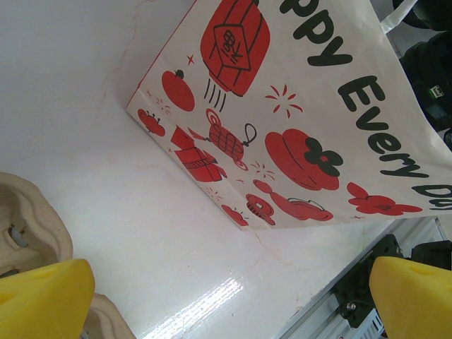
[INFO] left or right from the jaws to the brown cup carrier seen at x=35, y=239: left
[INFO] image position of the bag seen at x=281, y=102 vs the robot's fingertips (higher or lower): higher
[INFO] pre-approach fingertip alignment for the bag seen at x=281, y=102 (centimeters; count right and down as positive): (+3.1, -3.5)
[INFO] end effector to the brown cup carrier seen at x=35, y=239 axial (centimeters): 9.5
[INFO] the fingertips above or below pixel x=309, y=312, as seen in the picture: above
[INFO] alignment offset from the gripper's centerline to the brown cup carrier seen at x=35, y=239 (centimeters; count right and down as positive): (-14.8, +6.8)
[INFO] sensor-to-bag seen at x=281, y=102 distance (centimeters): 16.9
